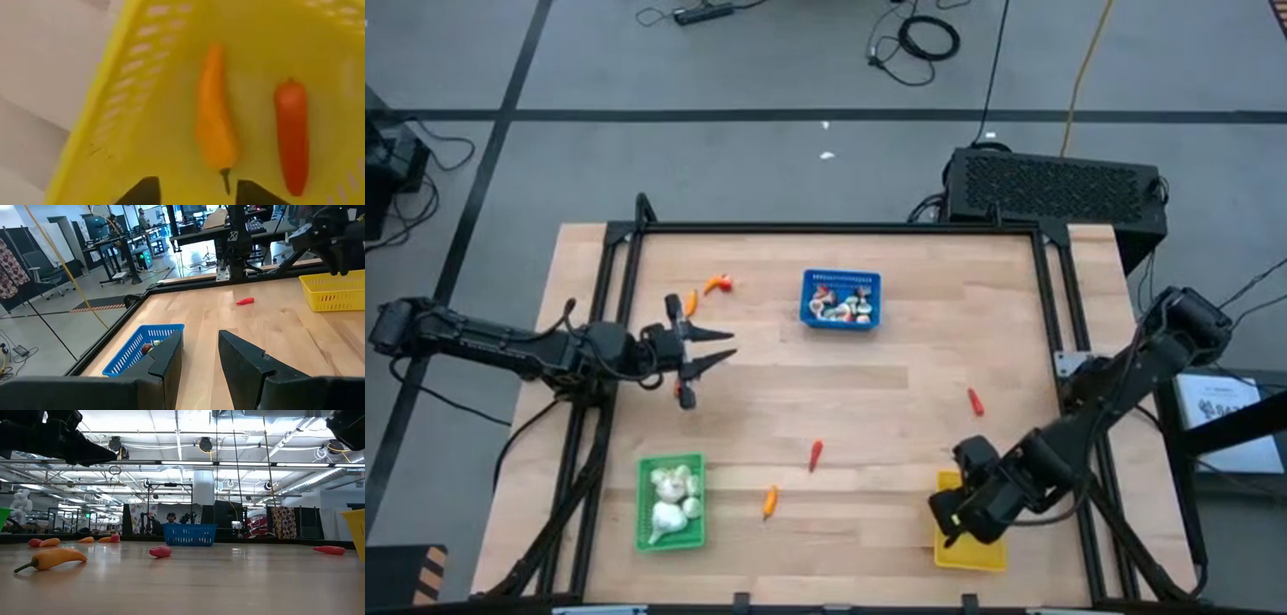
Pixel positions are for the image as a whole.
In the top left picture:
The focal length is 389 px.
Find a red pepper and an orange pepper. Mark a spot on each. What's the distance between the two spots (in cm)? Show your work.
Red pepper: pixel (292, 134), depth ≈ 15.7 cm
Orange pepper: pixel (214, 115), depth ≈ 16.6 cm
Difference in the image plane ≈ 3.1 cm
Depth difference = 16.6 - 15.7 = 0.9 cm
Straight-line distance = √(difference in the image plane² + depth difference²) = √(3.1² + 0.9²) = 3.2 cm
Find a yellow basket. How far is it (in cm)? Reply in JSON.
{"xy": [139, 65], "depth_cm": 14.1}
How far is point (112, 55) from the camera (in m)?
0.12
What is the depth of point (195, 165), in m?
0.19
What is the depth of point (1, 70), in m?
0.20
